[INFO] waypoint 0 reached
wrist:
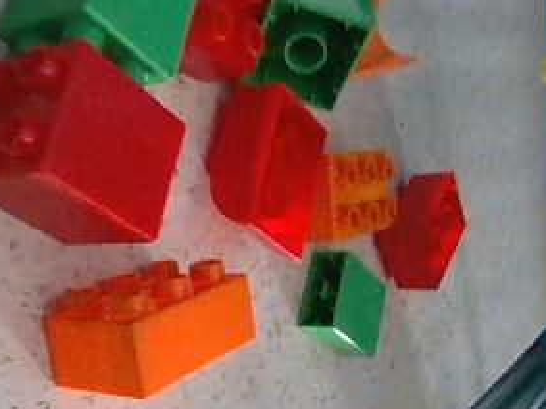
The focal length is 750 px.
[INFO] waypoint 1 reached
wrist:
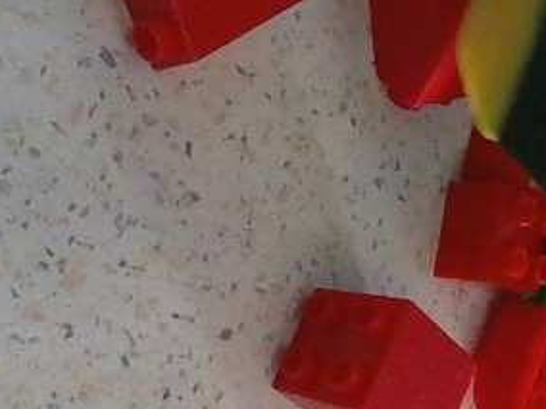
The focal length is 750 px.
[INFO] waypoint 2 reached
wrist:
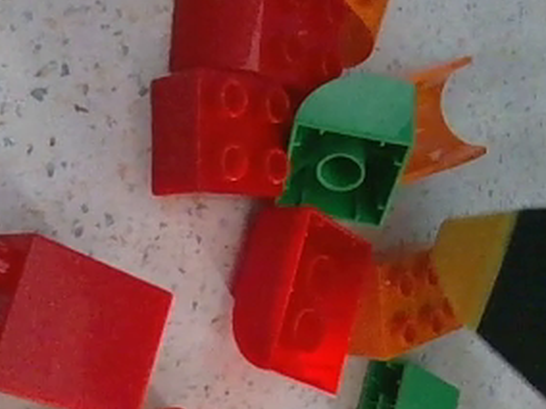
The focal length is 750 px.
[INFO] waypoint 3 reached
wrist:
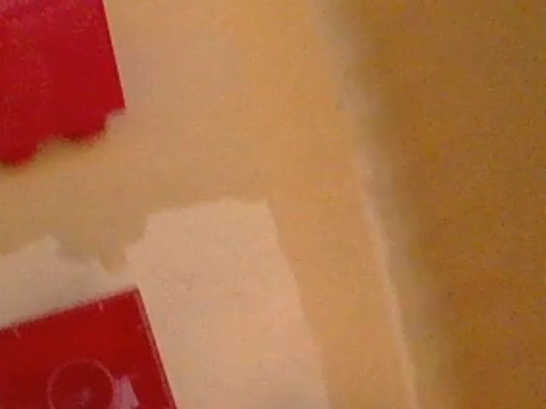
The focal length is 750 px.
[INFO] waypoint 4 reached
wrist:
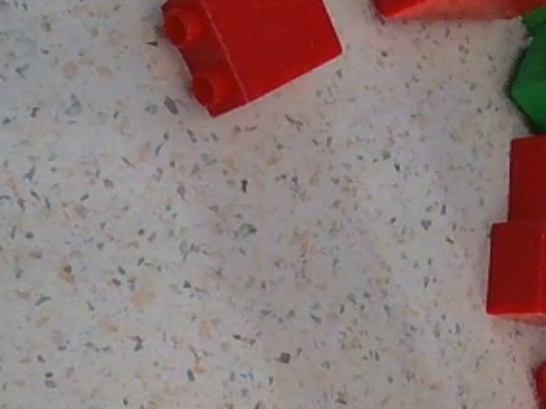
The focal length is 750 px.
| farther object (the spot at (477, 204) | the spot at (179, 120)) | The spot at (477, 204). |
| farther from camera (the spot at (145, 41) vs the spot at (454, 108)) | The spot at (454, 108). |
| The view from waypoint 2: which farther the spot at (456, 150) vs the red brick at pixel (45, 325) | The spot at (456, 150). |
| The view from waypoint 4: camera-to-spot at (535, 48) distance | 27.8 centimeters. |
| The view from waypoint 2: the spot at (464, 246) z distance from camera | 22.4 centimeters. |
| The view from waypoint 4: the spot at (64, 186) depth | 17.1 centimeters. |
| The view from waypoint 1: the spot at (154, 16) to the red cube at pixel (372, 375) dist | 9.8 centimeters. |
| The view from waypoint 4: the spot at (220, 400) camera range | 19.0 centimeters. |
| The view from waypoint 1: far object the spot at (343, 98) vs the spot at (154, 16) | The spot at (343, 98). |
